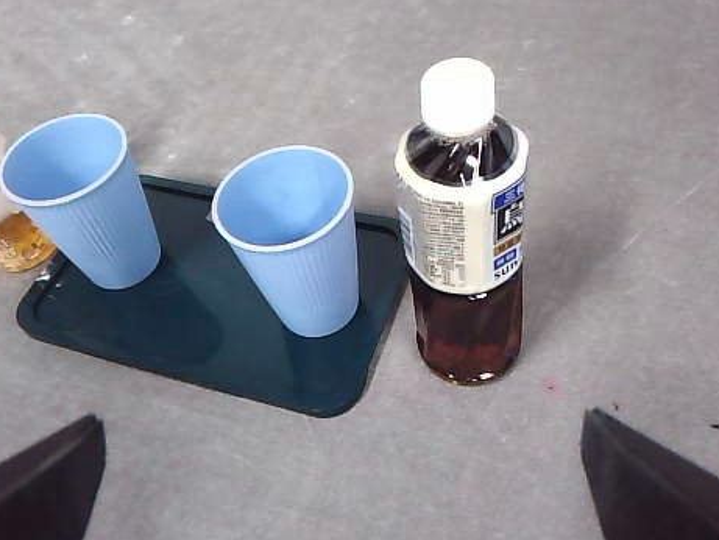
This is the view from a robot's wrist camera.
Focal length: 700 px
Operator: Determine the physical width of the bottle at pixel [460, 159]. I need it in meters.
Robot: Around 0.058m.
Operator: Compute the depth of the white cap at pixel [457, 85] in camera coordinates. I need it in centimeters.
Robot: Around 28.9cm.
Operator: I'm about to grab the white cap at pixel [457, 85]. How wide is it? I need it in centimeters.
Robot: Around 3.0cm.
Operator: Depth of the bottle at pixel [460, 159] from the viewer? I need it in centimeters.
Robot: Around 30.3cm.
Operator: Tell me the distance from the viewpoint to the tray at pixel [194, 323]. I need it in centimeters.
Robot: Around 48.4cm.
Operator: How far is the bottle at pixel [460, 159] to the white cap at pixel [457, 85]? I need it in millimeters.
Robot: Around 32mm.
